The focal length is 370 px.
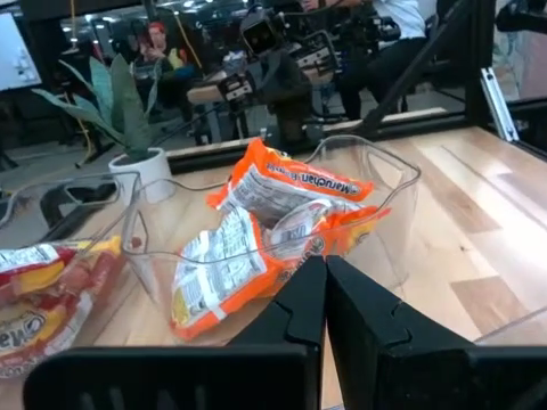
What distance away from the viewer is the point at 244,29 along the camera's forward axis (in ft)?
1.775

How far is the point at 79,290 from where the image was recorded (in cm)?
36.2

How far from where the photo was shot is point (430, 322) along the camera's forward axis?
65 mm

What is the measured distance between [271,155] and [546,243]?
0.295 meters

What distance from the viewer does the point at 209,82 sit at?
2073mm

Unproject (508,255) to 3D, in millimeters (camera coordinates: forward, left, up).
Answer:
(359, -237, -51)

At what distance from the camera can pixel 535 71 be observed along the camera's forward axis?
2935mm

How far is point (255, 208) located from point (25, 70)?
4.415m

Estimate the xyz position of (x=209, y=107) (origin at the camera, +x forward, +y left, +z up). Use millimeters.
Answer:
(1963, 337, 513)

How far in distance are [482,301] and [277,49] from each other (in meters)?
0.420

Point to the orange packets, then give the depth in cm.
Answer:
(275, 228), 37.6 cm

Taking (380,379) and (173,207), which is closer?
(380,379)

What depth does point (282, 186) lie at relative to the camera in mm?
360

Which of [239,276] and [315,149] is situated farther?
[315,149]

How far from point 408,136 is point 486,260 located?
438 millimetres

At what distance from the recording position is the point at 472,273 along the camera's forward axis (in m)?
0.345

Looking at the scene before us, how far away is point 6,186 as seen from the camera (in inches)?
148.09

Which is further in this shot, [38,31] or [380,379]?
[38,31]
